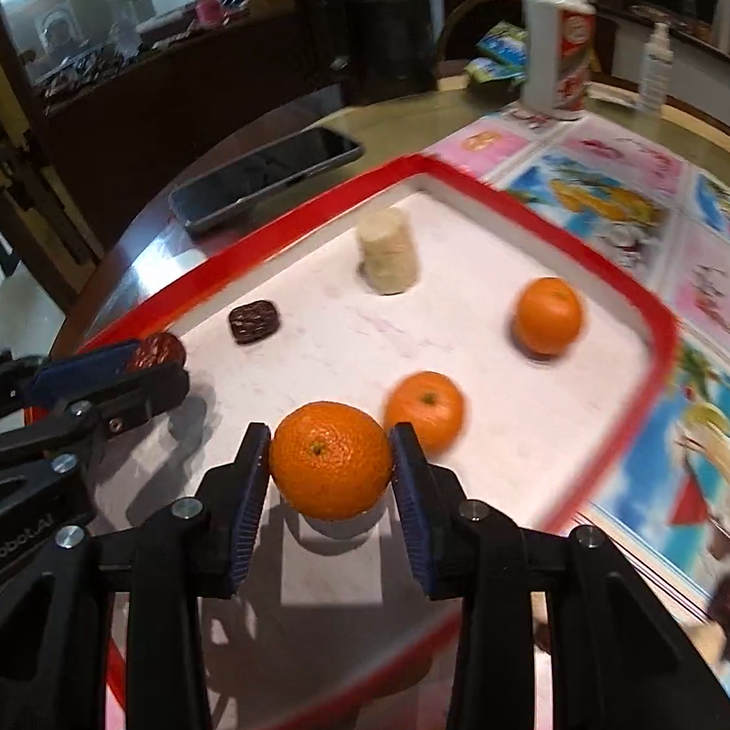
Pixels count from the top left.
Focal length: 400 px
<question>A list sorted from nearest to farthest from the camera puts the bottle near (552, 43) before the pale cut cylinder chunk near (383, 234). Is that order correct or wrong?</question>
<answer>Wrong.</answer>
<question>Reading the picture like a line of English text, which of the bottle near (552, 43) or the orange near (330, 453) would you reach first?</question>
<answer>The orange.</answer>
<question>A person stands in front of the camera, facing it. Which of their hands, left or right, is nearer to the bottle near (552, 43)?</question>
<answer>Left.</answer>
